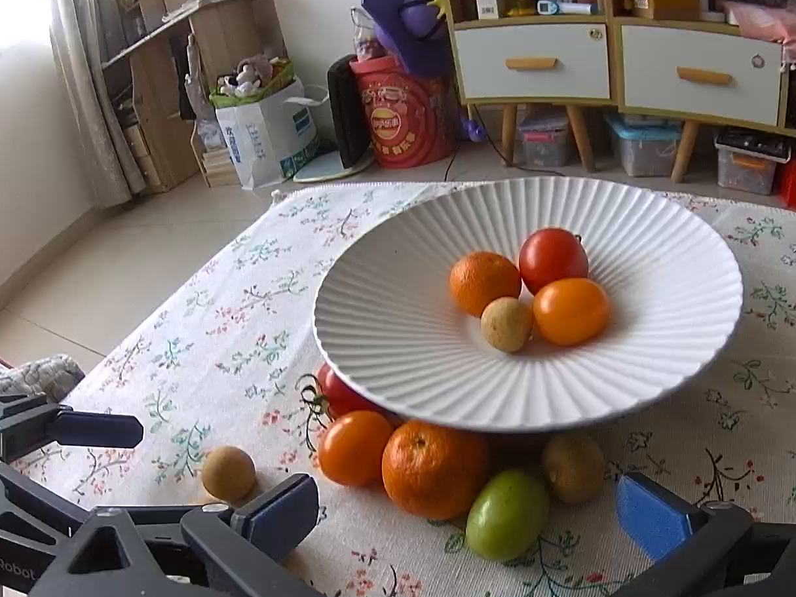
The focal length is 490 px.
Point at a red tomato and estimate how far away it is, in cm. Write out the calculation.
Location: (553, 255)
Opposite edges: (519, 268), (582, 247)
Size in the image = sqrt((582 - 519)^2 + (268 - 247)^2) = 66 px
Real size: about 3.5 cm
Depth = focal length * real size / size in the image = 490 * 3.5 / 66 = 26.0 cm
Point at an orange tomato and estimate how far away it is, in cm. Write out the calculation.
Location: (570, 311)
Opposite edges: (536, 322), (607, 298)
Size in the image = sqrt((607 - 536)^2 + (322 - 298)^2) = 75 px
Real size: about 3.6 cm
Depth = focal length * real size / size in the image = 490 * 3.6 / 75 = 23.5 cm
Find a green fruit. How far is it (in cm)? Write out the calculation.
Location: (509, 512)
Opposite edges: (481, 556), (533, 478)
Size in the image = sqrt((533 - 481)^2 + (556 - 478)^2) = 94 px
Real size: about 3.3 cm
Depth = focal length * real size / size in the image = 490 * 3.3 / 94 = 17.2 cm
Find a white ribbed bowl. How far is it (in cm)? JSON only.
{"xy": [389, 329], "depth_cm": 23.5}
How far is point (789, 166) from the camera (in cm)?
88.1
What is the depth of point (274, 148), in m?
1.37
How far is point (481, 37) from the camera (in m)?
0.94
